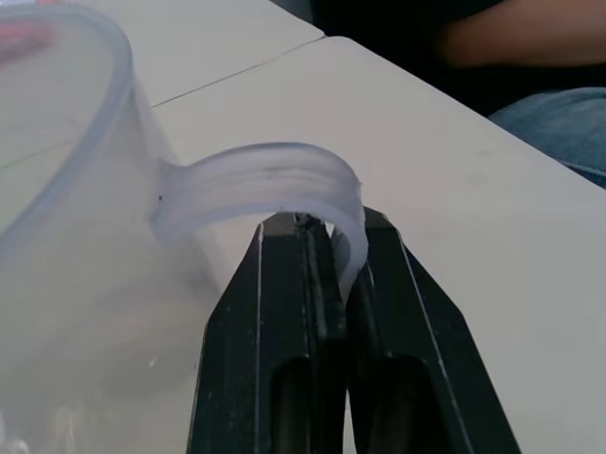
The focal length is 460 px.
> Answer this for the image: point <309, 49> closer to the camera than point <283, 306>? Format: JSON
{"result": false}
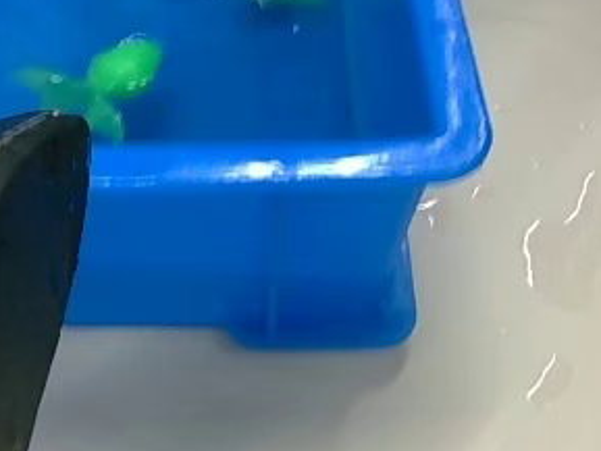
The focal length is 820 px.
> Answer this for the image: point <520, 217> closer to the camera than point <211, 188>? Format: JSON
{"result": false}
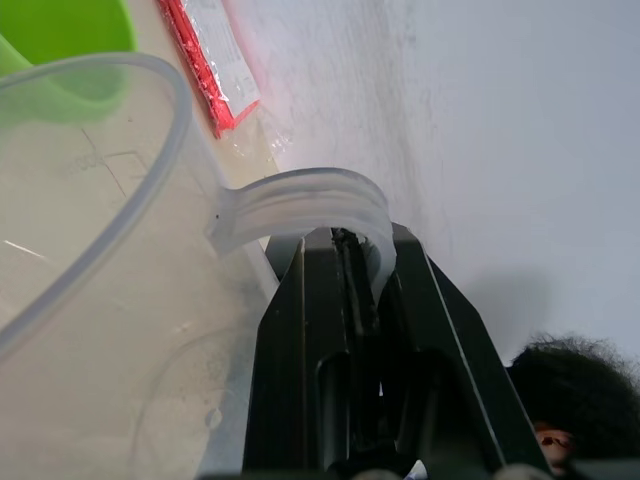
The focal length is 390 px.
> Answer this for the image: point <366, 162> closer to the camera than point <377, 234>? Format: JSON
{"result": false}
